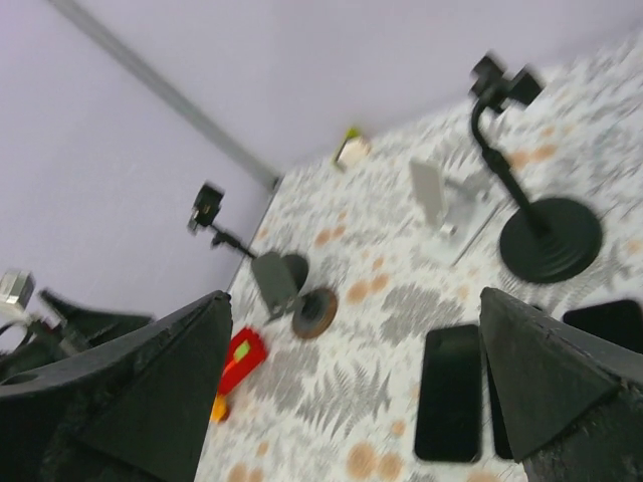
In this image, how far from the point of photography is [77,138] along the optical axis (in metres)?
0.871

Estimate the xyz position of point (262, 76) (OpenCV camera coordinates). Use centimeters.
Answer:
(-11.4, -32.6, 87.8)

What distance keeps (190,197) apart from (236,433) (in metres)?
0.553

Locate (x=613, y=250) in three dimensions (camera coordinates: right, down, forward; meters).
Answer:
(0.293, 0.009, 0.410)

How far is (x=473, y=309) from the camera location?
486 millimetres

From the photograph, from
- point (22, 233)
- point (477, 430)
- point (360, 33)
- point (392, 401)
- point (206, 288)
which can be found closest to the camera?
point (477, 430)

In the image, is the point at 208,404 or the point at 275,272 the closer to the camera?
the point at 208,404

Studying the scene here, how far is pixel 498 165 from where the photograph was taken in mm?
389

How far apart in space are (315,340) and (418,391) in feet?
0.684

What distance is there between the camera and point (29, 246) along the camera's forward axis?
0.795 meters

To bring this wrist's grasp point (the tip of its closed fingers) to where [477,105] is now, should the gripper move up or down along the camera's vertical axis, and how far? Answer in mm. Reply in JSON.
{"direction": "up", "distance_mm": 136}

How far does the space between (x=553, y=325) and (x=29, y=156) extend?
3.053 ft

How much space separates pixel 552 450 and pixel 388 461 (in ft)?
1.346

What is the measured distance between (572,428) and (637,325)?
0.349 metres

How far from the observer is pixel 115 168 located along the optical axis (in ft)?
2.988

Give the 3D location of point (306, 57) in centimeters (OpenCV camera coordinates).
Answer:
(-2.5, -33.6, 80.2)

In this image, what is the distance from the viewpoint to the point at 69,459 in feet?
0.230

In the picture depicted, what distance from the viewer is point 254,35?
0.800 meters

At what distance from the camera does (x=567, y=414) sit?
8.3cm

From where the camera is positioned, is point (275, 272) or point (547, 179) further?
point (275, 272)

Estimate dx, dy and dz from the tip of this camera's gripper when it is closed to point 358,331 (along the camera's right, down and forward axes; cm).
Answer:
(4.0, 10.5, 44.7)

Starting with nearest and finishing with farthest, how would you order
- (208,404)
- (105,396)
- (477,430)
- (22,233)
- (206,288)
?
(105,396)
(208,404)
(477,430)
(22,233)
(206,288)

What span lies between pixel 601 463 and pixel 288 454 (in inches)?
21.50

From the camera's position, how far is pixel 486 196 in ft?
1.880

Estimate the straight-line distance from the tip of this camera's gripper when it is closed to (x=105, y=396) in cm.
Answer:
8.6

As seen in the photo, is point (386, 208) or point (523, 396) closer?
point (523, 396)

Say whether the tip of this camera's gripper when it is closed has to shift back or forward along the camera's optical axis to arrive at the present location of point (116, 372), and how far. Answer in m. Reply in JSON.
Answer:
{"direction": "back", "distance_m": 0.065}
